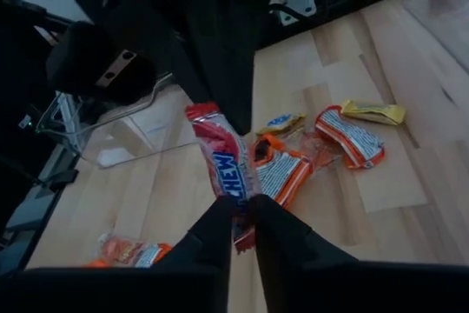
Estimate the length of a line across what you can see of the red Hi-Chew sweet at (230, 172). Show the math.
True size ≈ 1.8 cm
Edge pixels: (210, 180), (253, 165)
Apparent size = √((253 - 210)² + (180 - 165)²) = 46 px
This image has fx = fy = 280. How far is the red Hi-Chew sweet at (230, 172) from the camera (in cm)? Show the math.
Distance = focal length × true size / apparent size = 280 × 1.8 / 46 = 11.0 cm
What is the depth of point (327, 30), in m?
0.397
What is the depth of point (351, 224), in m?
0.222
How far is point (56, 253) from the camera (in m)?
0.375
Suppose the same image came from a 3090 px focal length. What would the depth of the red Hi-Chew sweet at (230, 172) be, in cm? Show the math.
Distance = focal length × true size / apparent size = 3090 × 1.8 / 46 = 120.9 cm
